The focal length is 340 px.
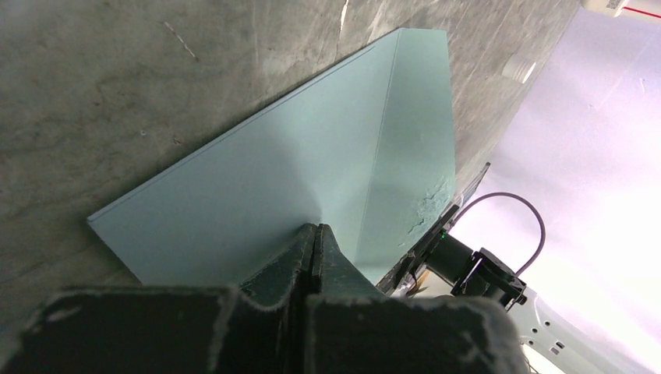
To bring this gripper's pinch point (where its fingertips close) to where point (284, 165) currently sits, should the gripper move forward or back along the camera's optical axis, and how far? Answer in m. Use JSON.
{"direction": "back", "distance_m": 0.041}

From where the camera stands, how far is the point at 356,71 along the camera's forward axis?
0.362ft

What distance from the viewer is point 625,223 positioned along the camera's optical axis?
61.5 centimetres

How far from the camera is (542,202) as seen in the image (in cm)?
69.2

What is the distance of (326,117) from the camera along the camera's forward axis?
0.364 feet

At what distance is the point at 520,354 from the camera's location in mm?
32

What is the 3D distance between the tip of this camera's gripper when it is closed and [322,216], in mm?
8

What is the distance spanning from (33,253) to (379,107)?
0.117 meters

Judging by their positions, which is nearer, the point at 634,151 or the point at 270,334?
the point at 270,334

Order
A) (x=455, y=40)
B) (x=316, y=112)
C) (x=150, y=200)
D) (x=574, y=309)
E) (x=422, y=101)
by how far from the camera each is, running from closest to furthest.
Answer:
(x=150, y=200) < (x=316, y=112) < (x=422, y=101) < (x=455, y=40) < (x=574, y=309)

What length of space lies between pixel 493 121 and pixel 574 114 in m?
0.294

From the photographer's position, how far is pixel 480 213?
0.787 metres

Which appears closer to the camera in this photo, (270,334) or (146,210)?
(270,334)

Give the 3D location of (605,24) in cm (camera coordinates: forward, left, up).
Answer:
(53.7, -44.5, 26.6)

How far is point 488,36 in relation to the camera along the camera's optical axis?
0.209 m

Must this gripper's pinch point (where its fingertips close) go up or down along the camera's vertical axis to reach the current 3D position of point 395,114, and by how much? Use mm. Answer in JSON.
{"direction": "up", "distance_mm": 51}

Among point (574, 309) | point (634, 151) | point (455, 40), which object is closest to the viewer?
point (455, 40)

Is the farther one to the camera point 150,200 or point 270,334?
point 150,200

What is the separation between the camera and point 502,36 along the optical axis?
0.772ft

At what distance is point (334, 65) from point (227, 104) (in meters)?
0.039

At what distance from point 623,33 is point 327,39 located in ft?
2.197

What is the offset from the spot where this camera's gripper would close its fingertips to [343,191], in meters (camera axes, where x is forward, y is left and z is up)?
(0.009, -0.013, 0.016)

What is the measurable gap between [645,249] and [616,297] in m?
0.122

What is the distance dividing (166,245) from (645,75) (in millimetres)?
729

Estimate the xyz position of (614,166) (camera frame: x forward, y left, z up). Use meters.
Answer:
(0.594, -0.509, 0.041)

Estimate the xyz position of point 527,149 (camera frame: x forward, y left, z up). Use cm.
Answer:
(67.4, -39.9, 8.1)

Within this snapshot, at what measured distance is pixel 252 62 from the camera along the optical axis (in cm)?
7.7
